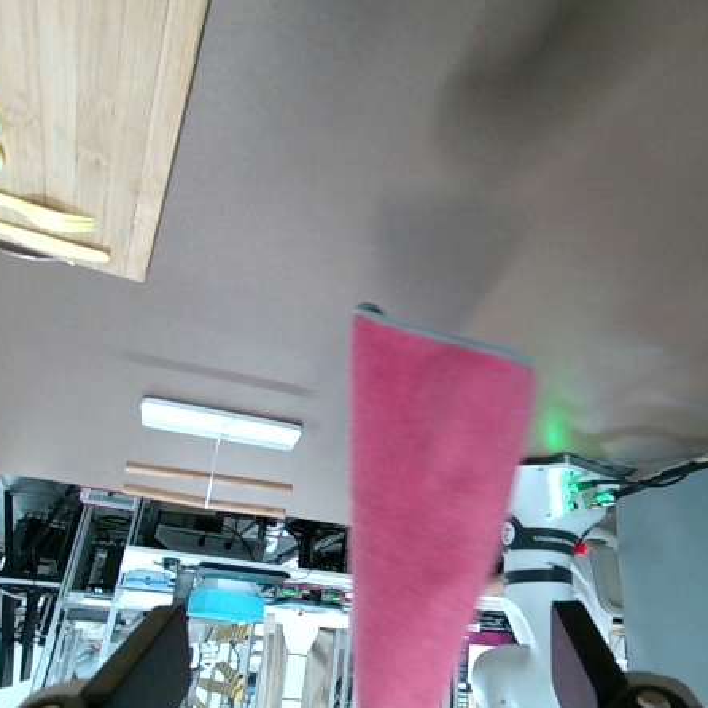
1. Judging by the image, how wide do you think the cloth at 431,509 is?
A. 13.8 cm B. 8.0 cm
B.
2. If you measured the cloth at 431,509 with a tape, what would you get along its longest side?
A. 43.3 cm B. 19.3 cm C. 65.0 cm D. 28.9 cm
B.
